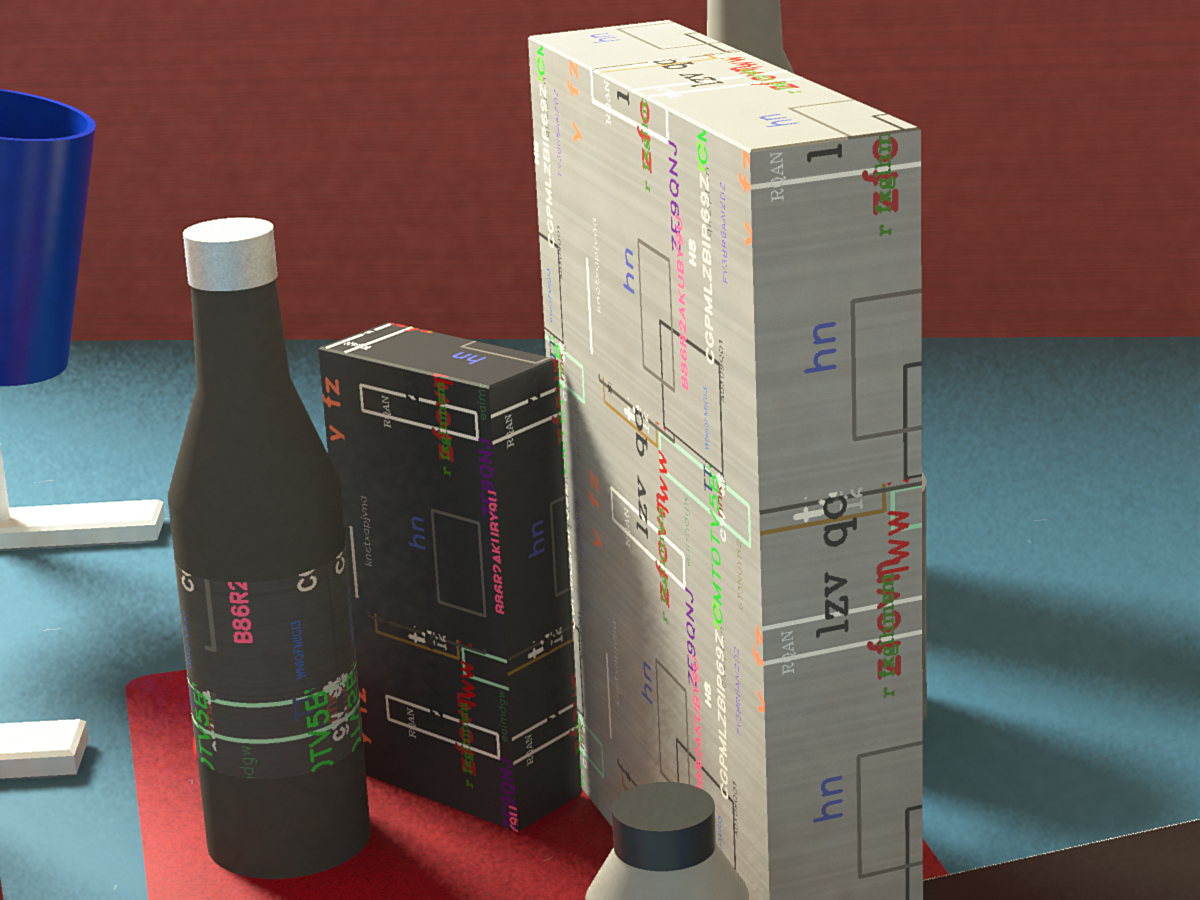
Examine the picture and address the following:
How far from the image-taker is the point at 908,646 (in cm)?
76.2

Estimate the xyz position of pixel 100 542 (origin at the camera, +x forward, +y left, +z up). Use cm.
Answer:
(120.8, 24.0, -4.4)

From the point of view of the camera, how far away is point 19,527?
47.47 inches

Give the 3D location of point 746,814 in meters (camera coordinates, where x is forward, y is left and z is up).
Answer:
(0.780, -0.045, -0.113)

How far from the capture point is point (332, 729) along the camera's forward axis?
0.887m

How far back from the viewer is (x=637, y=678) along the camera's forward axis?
33.95 inches

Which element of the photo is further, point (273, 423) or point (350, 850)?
point (350, 850)

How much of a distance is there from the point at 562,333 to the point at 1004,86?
59.3 centimetres

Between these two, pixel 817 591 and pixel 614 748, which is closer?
pixel 817 591

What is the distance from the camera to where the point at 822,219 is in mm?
706

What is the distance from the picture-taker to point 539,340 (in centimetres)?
148.4

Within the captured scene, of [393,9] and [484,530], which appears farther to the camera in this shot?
[393,9]

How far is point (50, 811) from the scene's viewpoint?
957 mm

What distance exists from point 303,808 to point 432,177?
640 millimetres

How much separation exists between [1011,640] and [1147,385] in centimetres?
34.1

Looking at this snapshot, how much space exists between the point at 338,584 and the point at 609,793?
0.129m

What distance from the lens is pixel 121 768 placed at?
0.988 m

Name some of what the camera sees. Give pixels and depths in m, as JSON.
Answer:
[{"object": "bottle", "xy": [263, 582], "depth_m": 0.857}]
